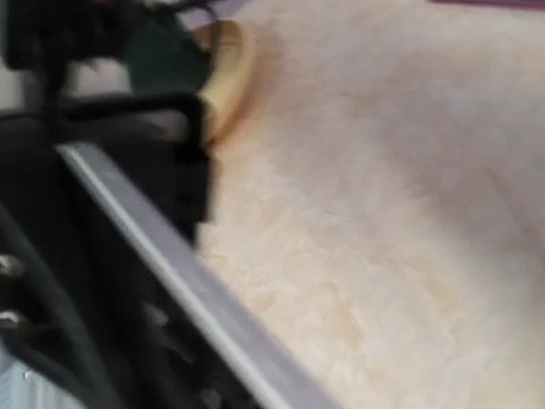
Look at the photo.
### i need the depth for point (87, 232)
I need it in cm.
17.0

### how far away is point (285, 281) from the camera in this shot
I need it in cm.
43.6

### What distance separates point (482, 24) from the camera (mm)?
457

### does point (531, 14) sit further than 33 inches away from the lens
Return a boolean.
false

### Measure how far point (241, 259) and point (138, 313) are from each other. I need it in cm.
32.0

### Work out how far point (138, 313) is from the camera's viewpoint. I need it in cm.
15.7

